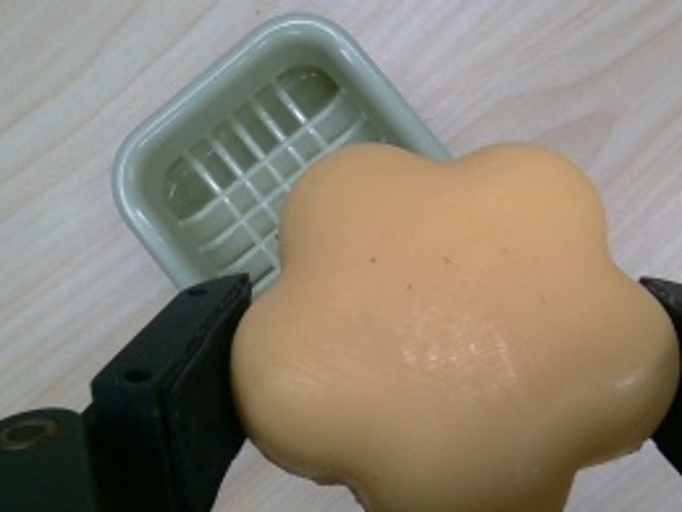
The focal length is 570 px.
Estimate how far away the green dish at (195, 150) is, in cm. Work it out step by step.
Actual size ≈ 8.6 cm
Opposite edges: (145, 247), (380, 71)
Apparent size = sqrt((380 - 145)^2 + (247 - 71)^2) = 294 px
Distance = focal length * actual size / apparent size = 570 * 8.6 / 294 = 16.7 cm
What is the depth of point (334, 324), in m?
0.070
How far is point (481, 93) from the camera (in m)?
0.196
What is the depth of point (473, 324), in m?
0.070
